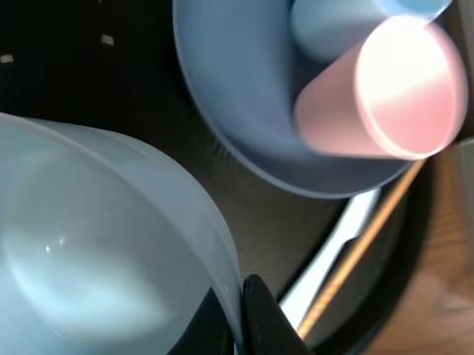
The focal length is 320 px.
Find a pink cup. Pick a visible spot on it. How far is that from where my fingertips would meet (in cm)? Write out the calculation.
Where the fingertips would meet: pixel (236, 291), depth ≈ 9.5 cm
Pink cup: pixel (398, 109), depth ≈ 19.6 cm
Ahead = object depth − fingertip depth = 19.6 − 9.5 = 10.1 cm
Right of the fingertips ≈ 9.8 cm
Down from the fingertips ≈ -7.5 cm
Straight-line distance = √(ahead² + right² + down²) = √(10.1² + 9.8² + (-7.5)²) = 15.9 cm
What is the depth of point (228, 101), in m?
0.22
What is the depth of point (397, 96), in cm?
19.7
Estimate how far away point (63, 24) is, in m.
0.19
